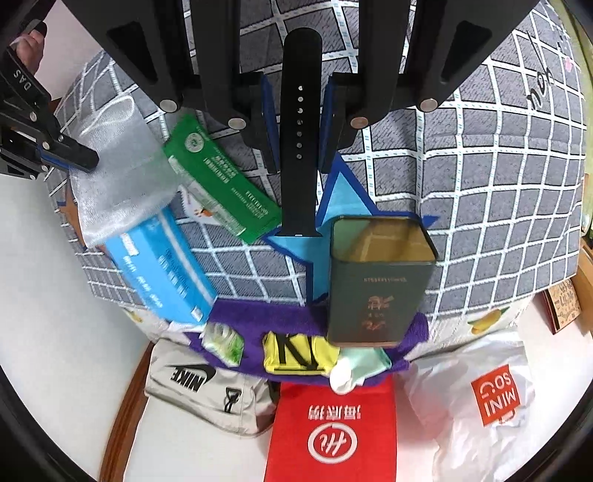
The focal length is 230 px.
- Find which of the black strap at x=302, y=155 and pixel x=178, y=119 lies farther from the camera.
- pixel x=178, y=119
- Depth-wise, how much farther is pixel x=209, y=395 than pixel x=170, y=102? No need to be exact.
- approx. 28 cm
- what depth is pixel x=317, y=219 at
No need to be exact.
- approx. 20 cm
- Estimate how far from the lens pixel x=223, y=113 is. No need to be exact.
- approx. 7 cm
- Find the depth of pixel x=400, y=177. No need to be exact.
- approx. 17 cm
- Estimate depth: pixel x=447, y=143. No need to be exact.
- approx. 14 cm
